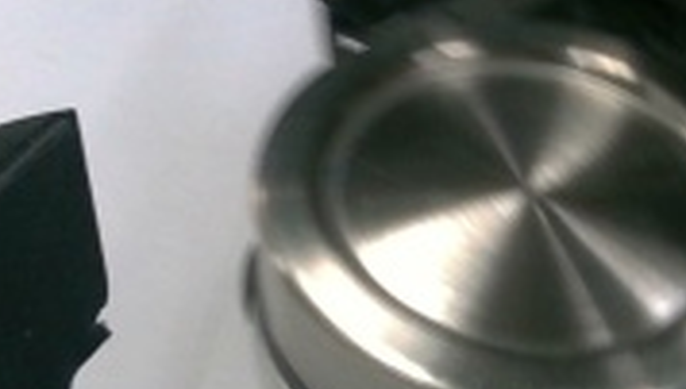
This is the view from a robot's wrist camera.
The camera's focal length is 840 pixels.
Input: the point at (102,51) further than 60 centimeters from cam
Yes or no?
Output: no
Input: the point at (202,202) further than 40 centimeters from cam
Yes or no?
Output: no
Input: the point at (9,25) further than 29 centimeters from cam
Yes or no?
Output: yes
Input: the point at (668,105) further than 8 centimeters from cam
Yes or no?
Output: yes
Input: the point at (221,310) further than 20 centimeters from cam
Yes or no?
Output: yes
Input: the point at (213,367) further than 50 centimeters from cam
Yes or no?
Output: no
